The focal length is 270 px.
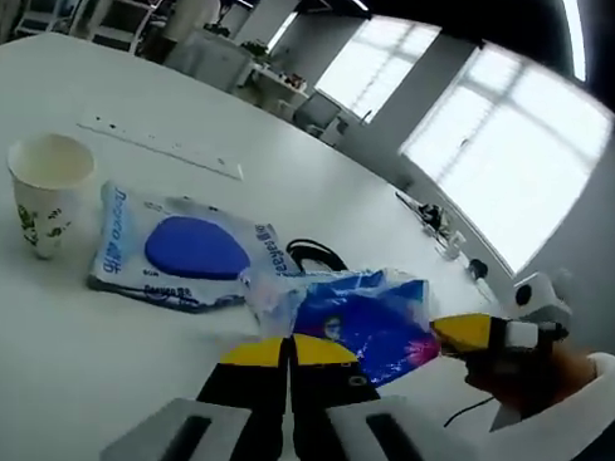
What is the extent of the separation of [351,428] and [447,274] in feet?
3.00

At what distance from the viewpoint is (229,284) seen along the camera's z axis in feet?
0.81

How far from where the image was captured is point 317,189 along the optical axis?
2.034 ft

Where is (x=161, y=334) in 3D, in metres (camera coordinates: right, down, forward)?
(-0.110, 0.082, 0.171)

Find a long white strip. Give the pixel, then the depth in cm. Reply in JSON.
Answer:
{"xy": [160, 147], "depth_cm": 34.7}

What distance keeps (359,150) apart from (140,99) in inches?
110.92

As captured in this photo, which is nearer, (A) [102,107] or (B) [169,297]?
(B) [169,297]

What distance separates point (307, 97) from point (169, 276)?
348.2 cm

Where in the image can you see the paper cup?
(45, 191)

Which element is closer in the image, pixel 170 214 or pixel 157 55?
pixel 170 214

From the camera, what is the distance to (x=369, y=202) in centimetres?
82.7

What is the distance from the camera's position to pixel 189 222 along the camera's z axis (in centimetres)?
25.8

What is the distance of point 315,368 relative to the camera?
0.282 feet

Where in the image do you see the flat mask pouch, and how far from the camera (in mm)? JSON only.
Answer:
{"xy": [180, 254], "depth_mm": 223}

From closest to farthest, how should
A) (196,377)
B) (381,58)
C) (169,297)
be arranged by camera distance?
(196,377)
(169,297)
(381,58)

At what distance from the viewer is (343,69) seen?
3.61 metres

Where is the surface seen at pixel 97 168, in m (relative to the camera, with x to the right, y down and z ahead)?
(-0.245, -0.070, 0.232)

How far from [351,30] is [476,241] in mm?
4042

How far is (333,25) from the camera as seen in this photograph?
4055mm

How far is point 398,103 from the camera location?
269.7 cm
